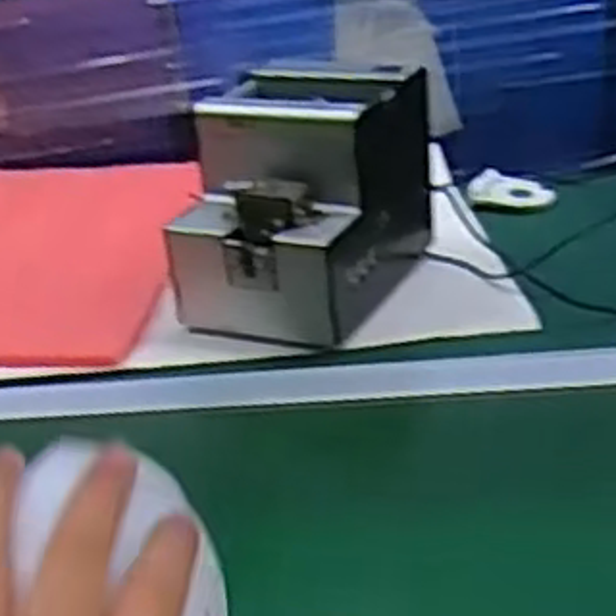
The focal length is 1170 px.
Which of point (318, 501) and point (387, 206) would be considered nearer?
point (387, 206)

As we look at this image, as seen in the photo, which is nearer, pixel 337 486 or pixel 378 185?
pixel 378 185

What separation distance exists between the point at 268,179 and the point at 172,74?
1.274ft

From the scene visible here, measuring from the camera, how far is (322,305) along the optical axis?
2.509ft

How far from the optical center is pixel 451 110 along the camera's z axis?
1.119 metres

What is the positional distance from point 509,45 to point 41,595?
0.931 meters

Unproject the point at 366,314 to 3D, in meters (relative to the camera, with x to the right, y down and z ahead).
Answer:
(0.040, 0.005, 0.802)

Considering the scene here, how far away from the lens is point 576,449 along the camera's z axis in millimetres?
919

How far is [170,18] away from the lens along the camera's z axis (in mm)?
1117

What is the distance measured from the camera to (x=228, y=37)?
112.7 centimetres

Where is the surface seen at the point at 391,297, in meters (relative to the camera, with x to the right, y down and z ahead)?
(0.060, -0.007, 0.838)

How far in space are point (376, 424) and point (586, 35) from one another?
1.449 feet

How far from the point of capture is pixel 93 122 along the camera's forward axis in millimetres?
1142

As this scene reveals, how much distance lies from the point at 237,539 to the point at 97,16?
50.4 cm

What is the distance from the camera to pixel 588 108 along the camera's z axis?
113.5 centimetres

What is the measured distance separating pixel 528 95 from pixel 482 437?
38.5 centimetres

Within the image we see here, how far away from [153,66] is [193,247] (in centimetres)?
38.8

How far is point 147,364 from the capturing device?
0.794 m

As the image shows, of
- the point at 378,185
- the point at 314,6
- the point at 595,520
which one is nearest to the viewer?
the point at 378,185

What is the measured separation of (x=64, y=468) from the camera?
338mm

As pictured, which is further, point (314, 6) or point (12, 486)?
point (314, 6)

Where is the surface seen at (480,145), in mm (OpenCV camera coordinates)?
(171, -160, 1174)

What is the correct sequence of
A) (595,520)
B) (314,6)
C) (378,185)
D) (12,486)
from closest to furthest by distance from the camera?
(12,486), (378,185), (595,520), (314,6)
